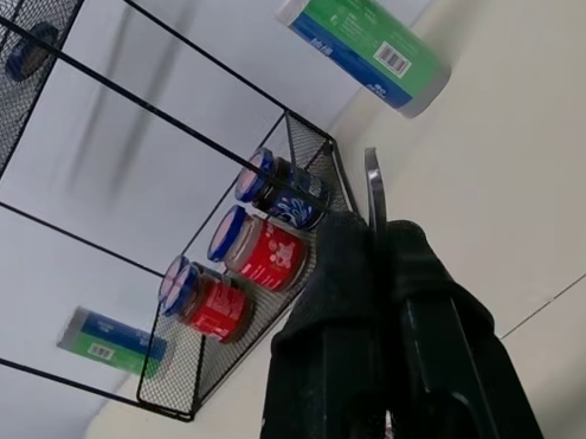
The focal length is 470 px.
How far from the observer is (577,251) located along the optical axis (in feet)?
0.693

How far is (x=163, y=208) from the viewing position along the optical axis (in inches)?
24.90

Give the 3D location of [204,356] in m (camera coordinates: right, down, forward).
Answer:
(-0.104, 0.163, 0.566)

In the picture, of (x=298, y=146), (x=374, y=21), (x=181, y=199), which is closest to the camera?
(x=374, y=21)

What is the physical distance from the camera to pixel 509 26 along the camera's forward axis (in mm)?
347

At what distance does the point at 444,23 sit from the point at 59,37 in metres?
0.361

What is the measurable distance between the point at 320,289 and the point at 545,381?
175mm

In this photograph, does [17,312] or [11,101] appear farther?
[17,312]

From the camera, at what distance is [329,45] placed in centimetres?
36.4

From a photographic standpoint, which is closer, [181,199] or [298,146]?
[298,146]

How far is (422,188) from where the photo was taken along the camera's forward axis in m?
0.346

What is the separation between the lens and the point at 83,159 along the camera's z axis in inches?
23.23

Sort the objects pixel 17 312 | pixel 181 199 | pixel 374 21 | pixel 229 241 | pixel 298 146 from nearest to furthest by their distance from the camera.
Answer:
pixel 374 21 → pixel 229 241 → pixel 298 146 → pixel 181 199 → pixel 17 312

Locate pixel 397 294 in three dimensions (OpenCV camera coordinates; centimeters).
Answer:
(1.6, 1.1, 6.9)

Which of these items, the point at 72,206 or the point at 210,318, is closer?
the point at 210,318

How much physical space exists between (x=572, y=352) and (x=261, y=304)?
1.124ft

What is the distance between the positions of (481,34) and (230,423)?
403mm

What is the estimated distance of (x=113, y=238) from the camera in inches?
26.01

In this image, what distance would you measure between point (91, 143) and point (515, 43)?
0.477 meters

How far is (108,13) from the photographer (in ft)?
1.607

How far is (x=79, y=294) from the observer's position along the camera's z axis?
723 millimetres

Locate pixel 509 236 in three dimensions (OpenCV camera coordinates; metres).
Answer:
(0.120, 0.009, 0.252)

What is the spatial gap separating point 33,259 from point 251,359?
15.87 inches
